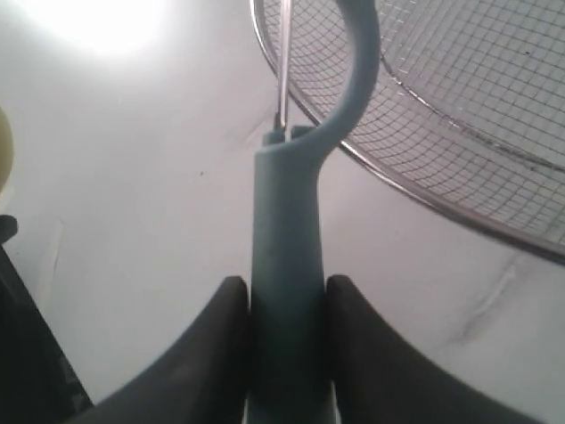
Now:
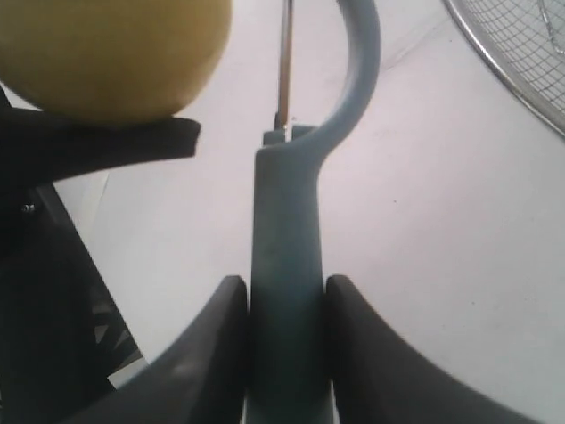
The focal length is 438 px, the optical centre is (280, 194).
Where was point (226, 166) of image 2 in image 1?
[154, 224]
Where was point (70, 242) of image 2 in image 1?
[31, 317]
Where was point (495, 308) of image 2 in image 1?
hidden
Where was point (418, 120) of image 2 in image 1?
hidden
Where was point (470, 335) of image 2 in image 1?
hidden
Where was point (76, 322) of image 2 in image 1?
[43, 391]
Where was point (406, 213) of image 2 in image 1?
hidden
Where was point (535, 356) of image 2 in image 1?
hidden
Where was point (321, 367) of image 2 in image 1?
on the gripper
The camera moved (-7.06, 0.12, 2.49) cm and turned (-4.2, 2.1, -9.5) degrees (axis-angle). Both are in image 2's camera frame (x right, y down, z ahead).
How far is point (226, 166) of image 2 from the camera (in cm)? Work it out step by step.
Match in image 1: (154, 224)
Lens distortion: small
Without the rotation = (154, 224) rotated by (4.2, -2.1, 9.5) degrees = (136, 169)
Disparity in x = 136 - 226 = -90 px
Pixels from centre = 136 - 280 = -144 px
Depth = (focal length * move right - pixels from centre * move ahead) / disparity = (438 * (-7.06) - (-144) * 2.49) / (-90) = (-3092.28 - (-358.56)) / (-90) = -2733.72 / (-90) = 30.4 cm
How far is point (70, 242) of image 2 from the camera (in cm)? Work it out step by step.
Match in image 1: (31, 317)
Lens distortion: small
Without the rotation = (31, 317) rotated by (4.2, -2.1, 9.5) degrees = (-1, 241)
Disparity in x = -1 - 70 = -71 px
Pixels from centre = -1 - 280 = -281 px
Depth = (focal length * move right - pixels from centre * move ahead) / disparity = (438 * (-7.06) - (-281) * 2.49) / (-71) = (-3092.28 - (-699.69)) / (-71) = -2392.59 / (-71) = 33.7 cm
